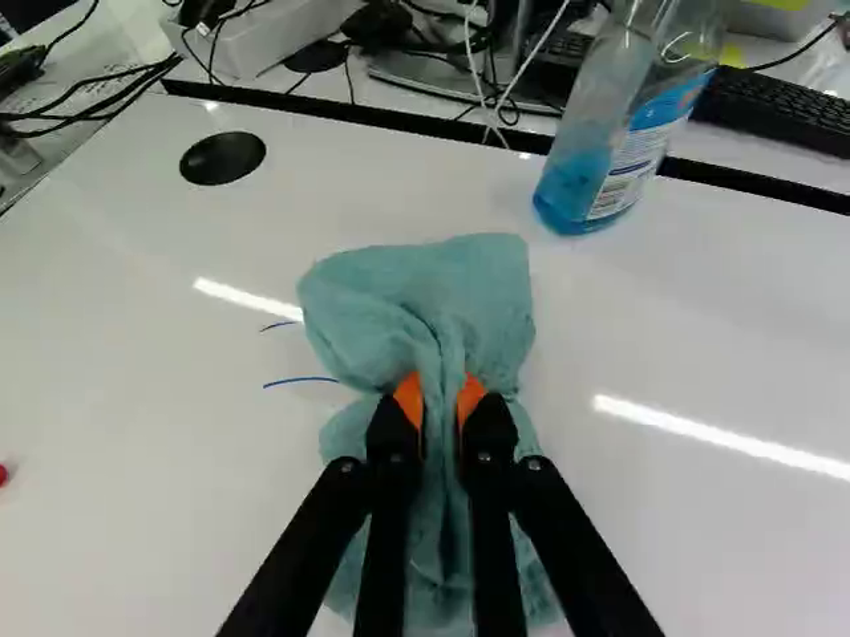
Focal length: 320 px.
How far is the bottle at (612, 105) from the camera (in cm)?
21.8
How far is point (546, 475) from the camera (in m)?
0.118
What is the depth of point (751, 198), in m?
0.312
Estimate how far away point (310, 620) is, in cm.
9.5
